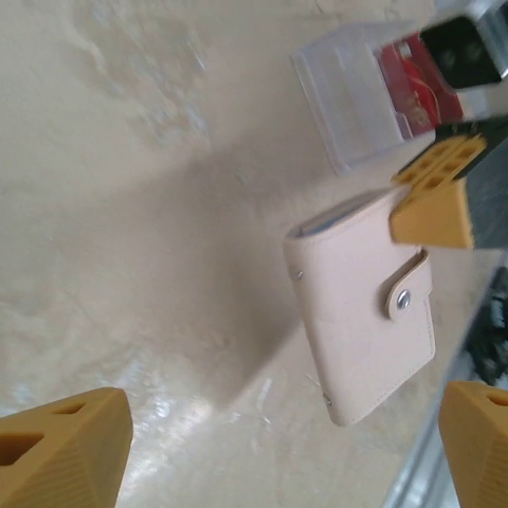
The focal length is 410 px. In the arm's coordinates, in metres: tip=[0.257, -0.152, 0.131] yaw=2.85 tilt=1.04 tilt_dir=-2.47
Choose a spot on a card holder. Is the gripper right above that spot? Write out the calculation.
Card holder: pixel (359, 306)
Spot straight below the gripper: (84, 393)
Offset right in the picture ≈ 0.091 m
Offset up in the picture ≈ 0.041 m
Picture right, in the arm's axes = (cos(yaw), sin(yaw)) = (cos(2.85), sin(2.85)) = (-0.958, 0.287)
Picture up, in the arm's axes = (-sin(yaw), cos(yaw)) = (-0.287, -0.958)
Move = offset right × picture right + offset up × picture up = 0.091 × (-0.958, 0.287) + 0.041 × (-0.287, -0.958) = (-0.099, -0.013) m
Goal = tip + move = (0.257, -0.152) + (-0.099, -0.013) = (0.158, -0.165) m
Distance to move = √((-0.099)² + (-0.013)²) = 0.100 m
Lined up (within 0.02 m)? 0.100 ≥ 0.02, so no
